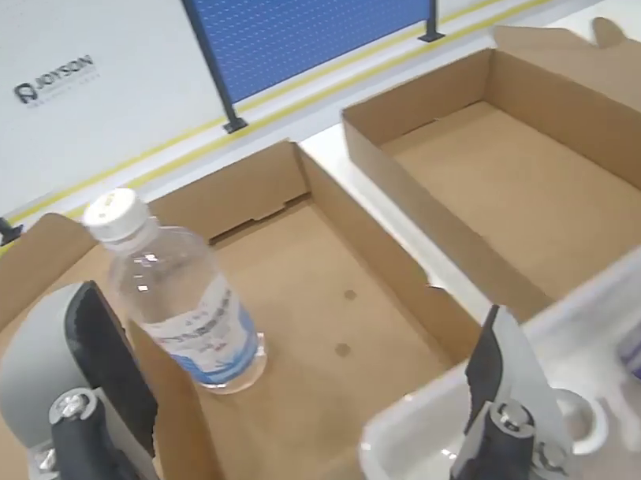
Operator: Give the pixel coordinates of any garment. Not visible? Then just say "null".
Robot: null
Operator: Point to any bin, then give the depth in cm. Not visible? Then just say "null".
Robot: (626,280), 21.0 centimetres
